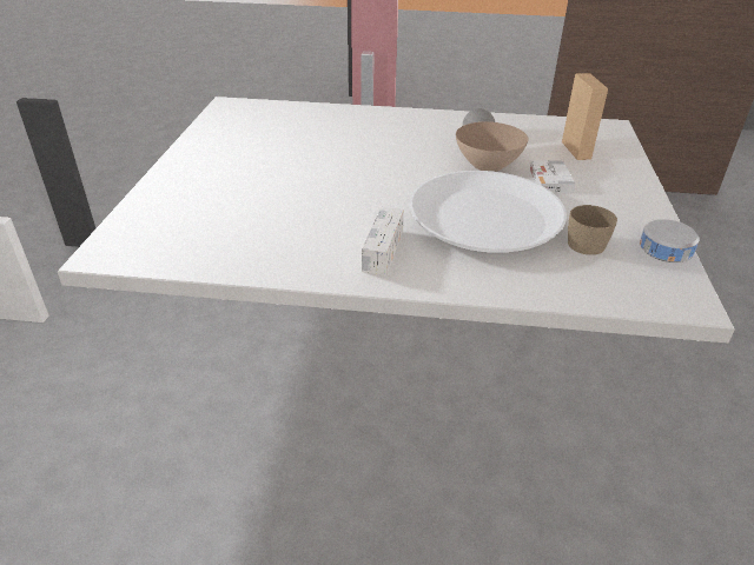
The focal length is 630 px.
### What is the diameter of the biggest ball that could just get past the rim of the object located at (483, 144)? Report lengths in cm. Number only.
14

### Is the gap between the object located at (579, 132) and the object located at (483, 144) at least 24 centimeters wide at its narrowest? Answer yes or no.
no

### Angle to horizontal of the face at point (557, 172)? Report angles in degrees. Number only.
0

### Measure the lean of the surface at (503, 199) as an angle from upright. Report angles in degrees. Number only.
89

